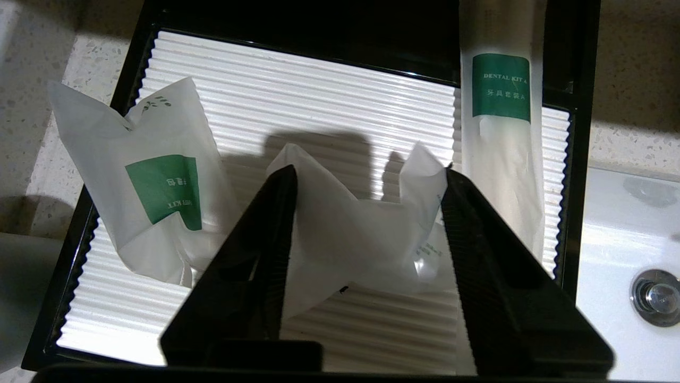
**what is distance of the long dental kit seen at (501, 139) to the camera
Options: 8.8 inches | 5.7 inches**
5.7 inches

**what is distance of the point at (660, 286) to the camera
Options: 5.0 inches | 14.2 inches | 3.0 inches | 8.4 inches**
14.2 inches

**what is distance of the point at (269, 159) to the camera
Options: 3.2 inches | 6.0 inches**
6.0 inches

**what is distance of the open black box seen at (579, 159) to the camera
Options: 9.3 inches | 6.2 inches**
6.2 inches

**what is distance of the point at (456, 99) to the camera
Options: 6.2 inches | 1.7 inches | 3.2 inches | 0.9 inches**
6.2 inches

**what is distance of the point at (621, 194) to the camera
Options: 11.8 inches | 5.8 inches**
11.8 inches

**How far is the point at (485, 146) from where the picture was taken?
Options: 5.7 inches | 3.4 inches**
5.7 inches

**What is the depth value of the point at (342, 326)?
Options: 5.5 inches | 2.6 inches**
5.5 inches

